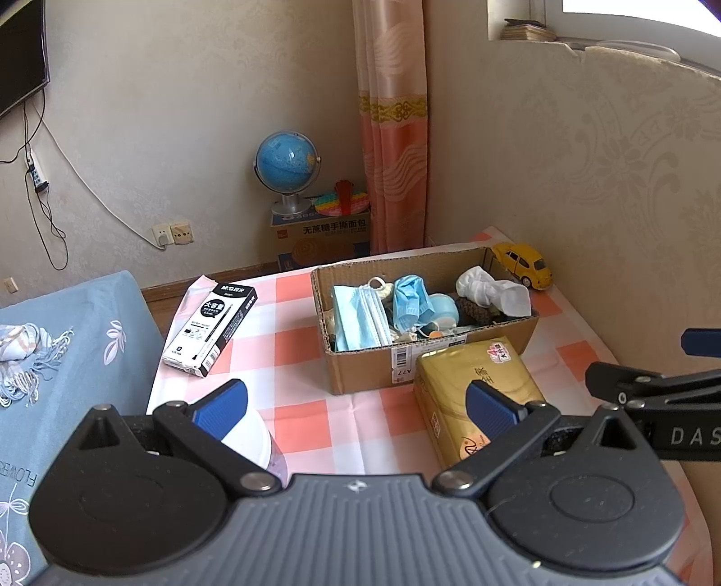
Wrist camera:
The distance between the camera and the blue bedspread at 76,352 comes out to 519mm.
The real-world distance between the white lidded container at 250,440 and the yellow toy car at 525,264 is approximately 427mm.
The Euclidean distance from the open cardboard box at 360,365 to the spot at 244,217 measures 1121mm.
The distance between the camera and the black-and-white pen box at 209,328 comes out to 404mm.
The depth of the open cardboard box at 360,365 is 309mm.
